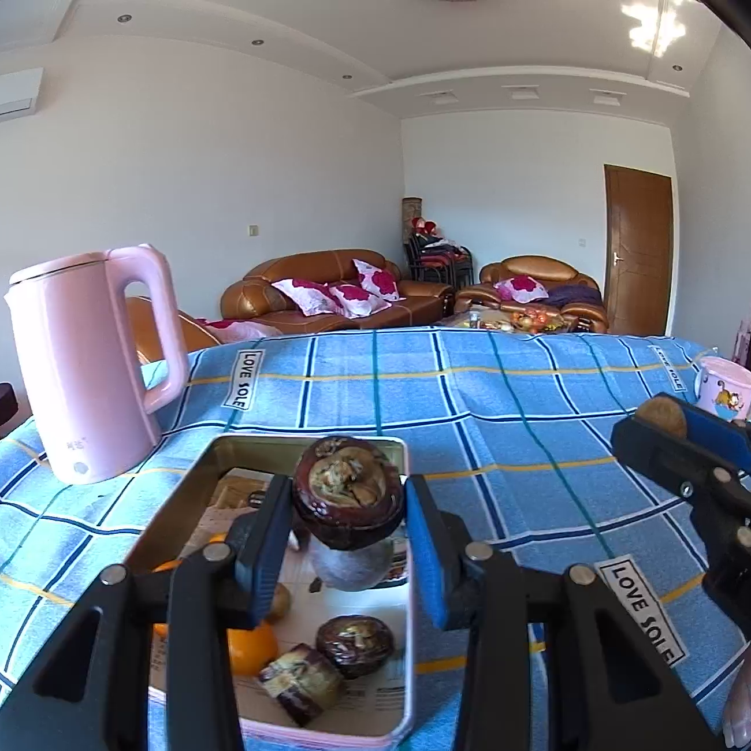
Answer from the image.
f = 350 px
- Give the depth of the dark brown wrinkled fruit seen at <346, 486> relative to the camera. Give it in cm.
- 10.8 cm
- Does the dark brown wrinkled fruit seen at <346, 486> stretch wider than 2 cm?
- Yes
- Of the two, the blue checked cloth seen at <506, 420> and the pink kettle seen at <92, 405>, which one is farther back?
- The blue checked cloth
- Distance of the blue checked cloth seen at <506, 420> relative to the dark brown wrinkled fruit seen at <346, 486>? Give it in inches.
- 11.1 in
